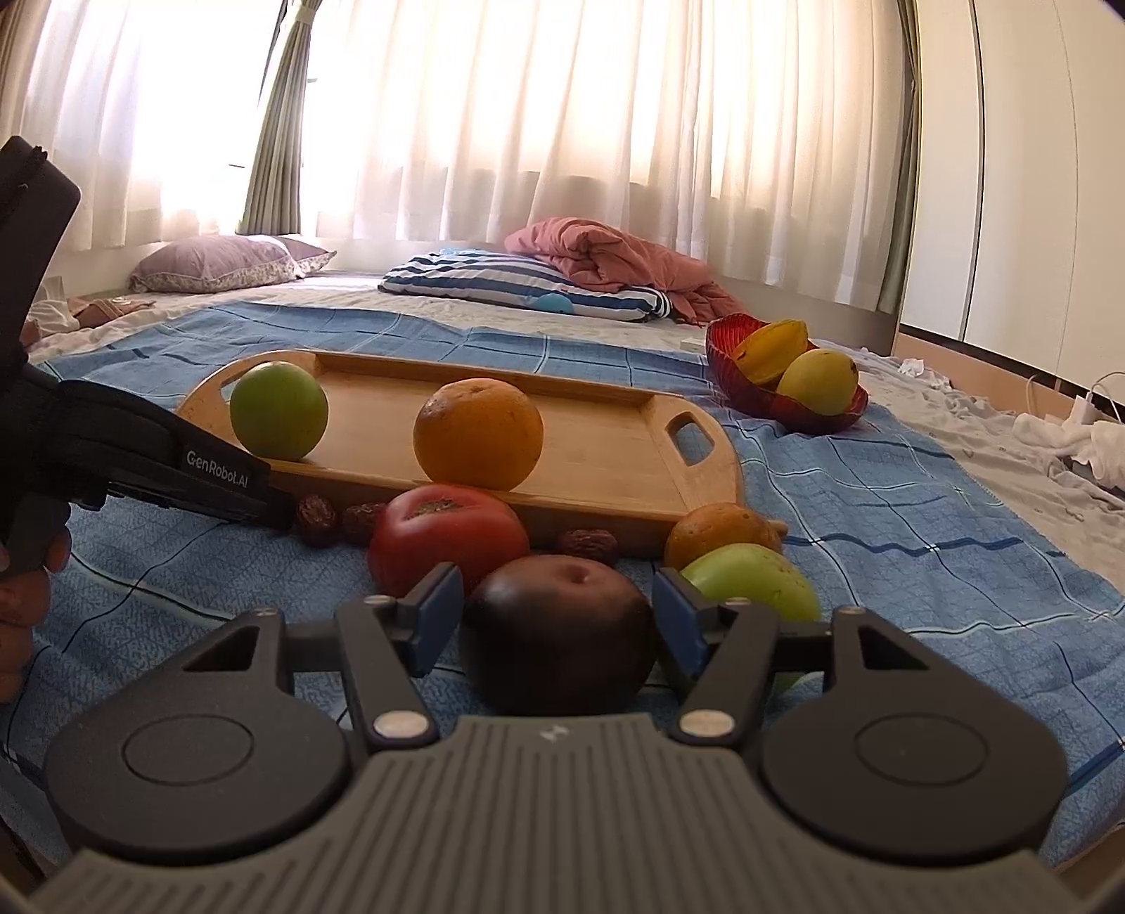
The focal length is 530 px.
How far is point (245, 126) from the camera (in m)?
1.373
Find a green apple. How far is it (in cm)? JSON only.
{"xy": [279, 408], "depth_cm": 25.5}
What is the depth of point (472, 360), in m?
0.596
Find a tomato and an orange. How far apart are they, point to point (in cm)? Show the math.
Tomato: pixel (431, 525), depth ≈ 19.6 cm
Orange: pixel (478, 433), depth ≈ 25.1 cm
Difference across the image ≈ 3.8 cm
Depth difference = 25.1 − 19.6 = 5.5 cm
Distance = √(difference across the image² + depth difference²) = √(3.8² + 5.5²) = 6.7 cm
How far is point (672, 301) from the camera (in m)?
1.376
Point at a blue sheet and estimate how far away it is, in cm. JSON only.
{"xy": [892, 531], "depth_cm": 30.9}
